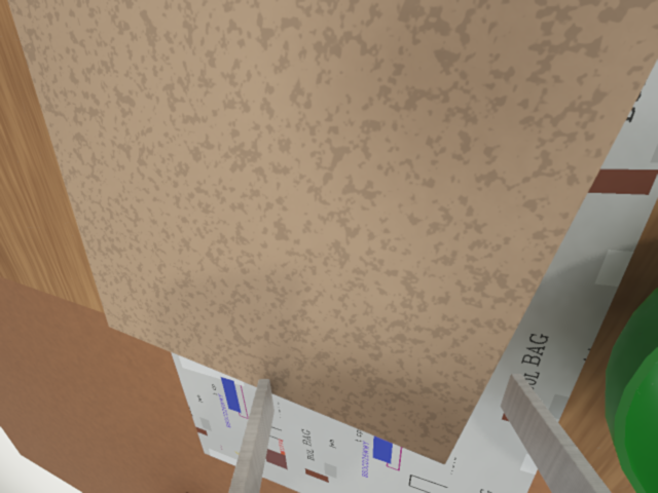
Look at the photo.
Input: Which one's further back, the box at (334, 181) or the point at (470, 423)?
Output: point at (470, 423)
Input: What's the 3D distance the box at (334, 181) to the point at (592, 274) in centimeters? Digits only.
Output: 14.4
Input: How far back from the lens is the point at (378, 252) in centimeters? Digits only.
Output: 7.5
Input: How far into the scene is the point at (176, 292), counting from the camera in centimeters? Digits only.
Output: 11.0
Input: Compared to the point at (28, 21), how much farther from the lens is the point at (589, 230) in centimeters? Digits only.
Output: 4.5
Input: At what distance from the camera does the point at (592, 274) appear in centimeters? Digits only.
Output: 13.5
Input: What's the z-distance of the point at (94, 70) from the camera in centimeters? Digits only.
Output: 8.2
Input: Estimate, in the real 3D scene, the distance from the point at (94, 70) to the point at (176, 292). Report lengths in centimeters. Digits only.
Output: 7.6
